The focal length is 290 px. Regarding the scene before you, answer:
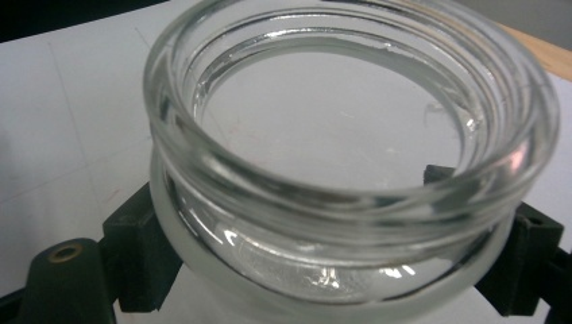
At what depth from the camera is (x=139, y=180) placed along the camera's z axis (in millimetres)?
214

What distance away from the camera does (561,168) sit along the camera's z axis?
0.206 metres

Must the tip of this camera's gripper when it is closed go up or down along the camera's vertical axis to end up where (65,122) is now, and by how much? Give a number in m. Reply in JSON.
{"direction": "up", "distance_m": 0.044}

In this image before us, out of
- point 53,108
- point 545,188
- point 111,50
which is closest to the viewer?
point 545,188

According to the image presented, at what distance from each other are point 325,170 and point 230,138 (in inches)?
3.03

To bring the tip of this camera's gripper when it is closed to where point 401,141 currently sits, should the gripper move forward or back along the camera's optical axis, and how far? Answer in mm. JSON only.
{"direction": "forward", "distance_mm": 114}

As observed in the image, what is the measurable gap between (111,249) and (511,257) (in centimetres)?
9.3

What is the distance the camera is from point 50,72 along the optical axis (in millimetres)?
297

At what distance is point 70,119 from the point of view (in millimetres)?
255

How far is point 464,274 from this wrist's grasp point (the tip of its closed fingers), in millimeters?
57

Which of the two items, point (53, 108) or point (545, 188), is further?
point (53, 108)

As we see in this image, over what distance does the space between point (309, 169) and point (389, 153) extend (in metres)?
0.063

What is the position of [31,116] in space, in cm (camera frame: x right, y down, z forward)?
(-22.5, -4.1, 25.8)

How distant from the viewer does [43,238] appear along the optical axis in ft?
0.613

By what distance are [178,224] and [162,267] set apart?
0.037 feet

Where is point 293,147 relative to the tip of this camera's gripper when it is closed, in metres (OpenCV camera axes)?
(-0.003, -0.019, 0.107)

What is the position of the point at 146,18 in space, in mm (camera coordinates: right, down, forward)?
(-173, -181, 364)

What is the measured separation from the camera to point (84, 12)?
0.373 m

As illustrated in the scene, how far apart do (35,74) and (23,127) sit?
0.262 ft

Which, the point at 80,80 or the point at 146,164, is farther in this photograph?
the point at 80,80

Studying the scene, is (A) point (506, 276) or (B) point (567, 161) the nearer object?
(A) point (506, 276)

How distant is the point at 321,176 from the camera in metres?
0.203

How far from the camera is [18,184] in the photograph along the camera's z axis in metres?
0.213

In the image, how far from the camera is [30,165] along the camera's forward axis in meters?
0.224

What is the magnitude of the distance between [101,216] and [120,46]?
219mm

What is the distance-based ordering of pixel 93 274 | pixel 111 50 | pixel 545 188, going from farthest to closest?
pixel 111 50 > pixel 545 188 > pixel 93 274

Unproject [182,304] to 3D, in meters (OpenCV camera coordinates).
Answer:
(-0.055, 0.077, 0.157)
